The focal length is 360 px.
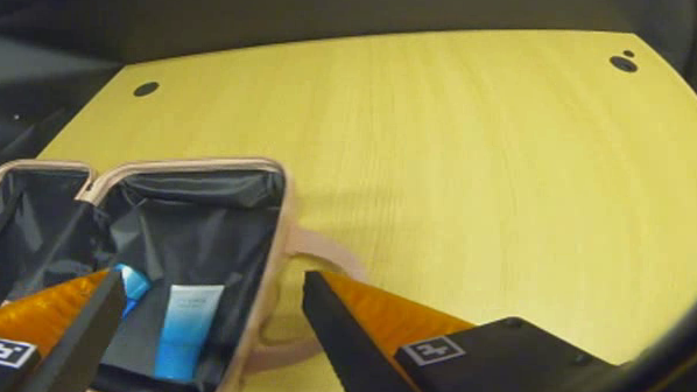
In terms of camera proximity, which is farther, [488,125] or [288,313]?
[488,125]

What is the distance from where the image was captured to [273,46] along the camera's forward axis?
591 millimetres

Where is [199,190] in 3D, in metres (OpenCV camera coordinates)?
(-0.154, -0.005, 0.344)

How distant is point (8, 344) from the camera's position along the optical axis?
4.9cm

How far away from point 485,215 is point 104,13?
70.5 centimetres

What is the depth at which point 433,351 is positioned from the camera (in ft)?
0.285

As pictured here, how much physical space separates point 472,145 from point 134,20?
2.007 feet

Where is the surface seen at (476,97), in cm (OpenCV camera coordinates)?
(19.8, -14.2, 45.5)

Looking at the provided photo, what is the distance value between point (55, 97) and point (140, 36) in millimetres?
262

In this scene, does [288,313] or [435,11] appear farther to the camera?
[435,11]

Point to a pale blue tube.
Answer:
(188,330)

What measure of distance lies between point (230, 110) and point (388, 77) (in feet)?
0.804

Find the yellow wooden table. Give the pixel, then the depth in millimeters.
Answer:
[446, 179], 370 millimeters

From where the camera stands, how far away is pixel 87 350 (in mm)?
78

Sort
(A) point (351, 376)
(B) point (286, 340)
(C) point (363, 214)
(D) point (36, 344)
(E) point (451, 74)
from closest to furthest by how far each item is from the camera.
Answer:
(D) point (36, 344) < (A) point (351, 376) < (B) point (286, 340) < (C) point (363, 214) < (E) point (451, 74)

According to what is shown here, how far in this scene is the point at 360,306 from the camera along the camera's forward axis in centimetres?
12.5

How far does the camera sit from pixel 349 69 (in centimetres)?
51.8

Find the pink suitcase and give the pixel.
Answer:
(260,260)

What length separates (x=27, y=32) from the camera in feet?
1.253

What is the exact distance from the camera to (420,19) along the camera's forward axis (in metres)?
0.550
